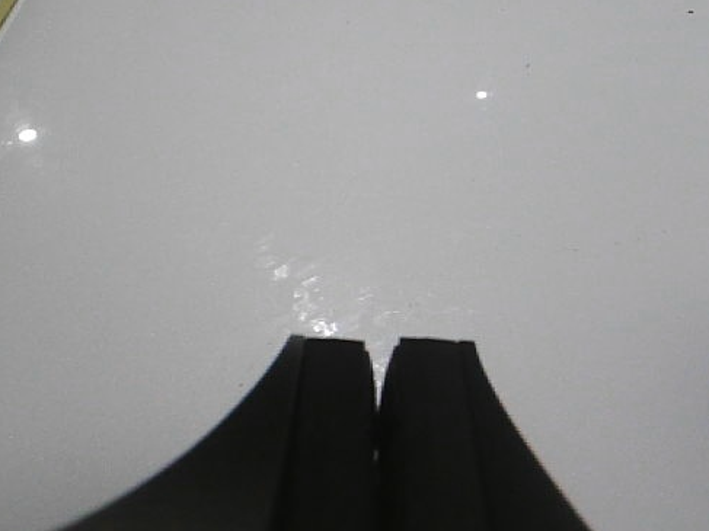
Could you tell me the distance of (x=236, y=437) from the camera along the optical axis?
86mm

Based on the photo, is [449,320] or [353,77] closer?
[449,320]

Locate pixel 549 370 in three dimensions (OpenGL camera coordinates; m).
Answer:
(0.107, -0.057, -0.392)

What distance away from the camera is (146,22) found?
2.181ft

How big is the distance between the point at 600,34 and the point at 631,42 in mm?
27

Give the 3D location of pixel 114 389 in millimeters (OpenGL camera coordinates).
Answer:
(-133, -68, -409)

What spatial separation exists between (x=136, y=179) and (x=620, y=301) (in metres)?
0.343

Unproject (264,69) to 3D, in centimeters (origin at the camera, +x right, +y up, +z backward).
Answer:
(-7.6, 16.7, -60.2)

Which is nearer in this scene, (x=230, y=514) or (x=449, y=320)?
(x=230, y=514)

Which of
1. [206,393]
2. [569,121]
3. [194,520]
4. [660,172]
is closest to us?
[194,520]

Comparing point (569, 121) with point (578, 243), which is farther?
point (569, 121)

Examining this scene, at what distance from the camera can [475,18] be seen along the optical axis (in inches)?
24.76

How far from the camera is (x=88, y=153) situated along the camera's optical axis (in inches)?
21.54

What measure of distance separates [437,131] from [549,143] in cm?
8.3

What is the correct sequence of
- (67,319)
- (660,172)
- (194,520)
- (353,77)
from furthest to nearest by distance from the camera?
1. (353,77)
2. (660,172)
3. (67,319)
4. (194,520)

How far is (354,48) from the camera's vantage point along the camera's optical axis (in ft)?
2.011

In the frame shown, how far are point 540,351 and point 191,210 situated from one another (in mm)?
253

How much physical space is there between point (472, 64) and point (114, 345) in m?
0.355

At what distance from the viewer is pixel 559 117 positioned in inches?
20.89

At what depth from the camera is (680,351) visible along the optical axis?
1.288 feet

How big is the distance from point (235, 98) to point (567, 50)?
0.279 m

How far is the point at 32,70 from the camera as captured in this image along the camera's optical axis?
2.056ft

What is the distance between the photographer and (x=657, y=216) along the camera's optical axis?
45.9 cm
